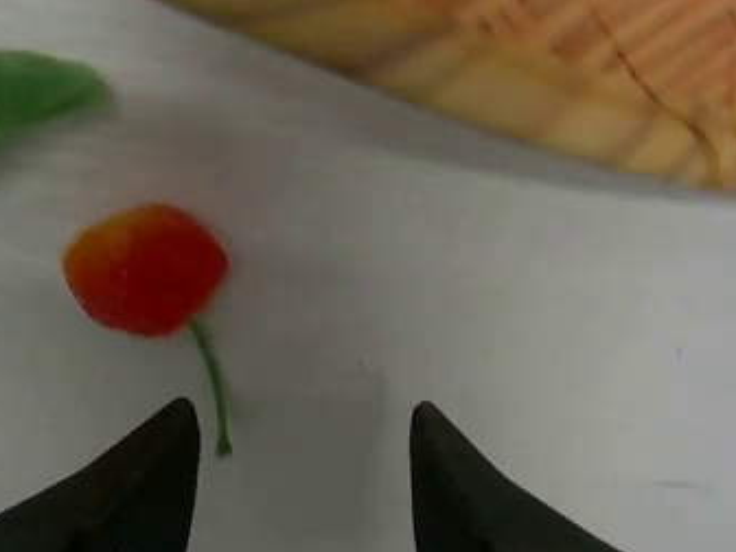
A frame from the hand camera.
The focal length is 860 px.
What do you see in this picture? I see a red and orange fruit with a green stem on a pale surface, with a green object and a striped tan object partly in view and my two dark gripper fingers at the bottom.
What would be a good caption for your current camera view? A cherry-like fruit on a pale surface near a robot's gripper.
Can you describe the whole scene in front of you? A red and orange cherry-like fruit with a green stem lies on a pale surface, near the dark tips of my gripper. Part of a green object shows at the left edge, and a tan and orange object with a striped, woven-looking pattern and a curved edge fills the top right. Much of the surface between them is bare.
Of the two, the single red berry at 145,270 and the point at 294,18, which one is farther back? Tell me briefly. The single red berry lies farther out.
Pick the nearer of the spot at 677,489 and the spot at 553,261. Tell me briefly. The spot at 553,261 is nearer.
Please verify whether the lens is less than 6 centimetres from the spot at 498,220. No.
